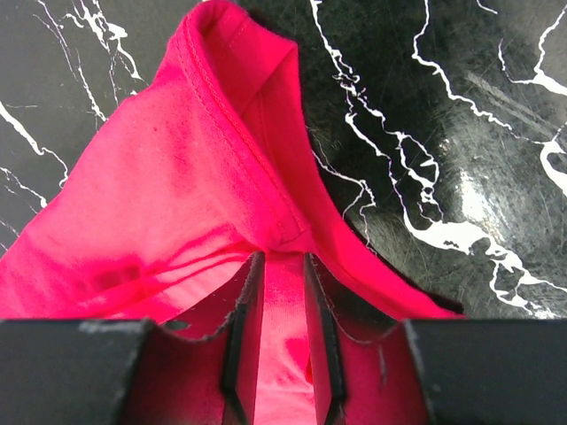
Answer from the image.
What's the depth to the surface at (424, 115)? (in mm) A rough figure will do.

approx. 134 millimeters

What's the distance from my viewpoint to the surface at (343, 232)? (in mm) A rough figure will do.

approx. 159 millimeters

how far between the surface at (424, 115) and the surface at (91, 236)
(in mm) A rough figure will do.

approx. 181 millimeters

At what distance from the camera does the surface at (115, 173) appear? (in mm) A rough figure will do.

approx. 164 millimeters

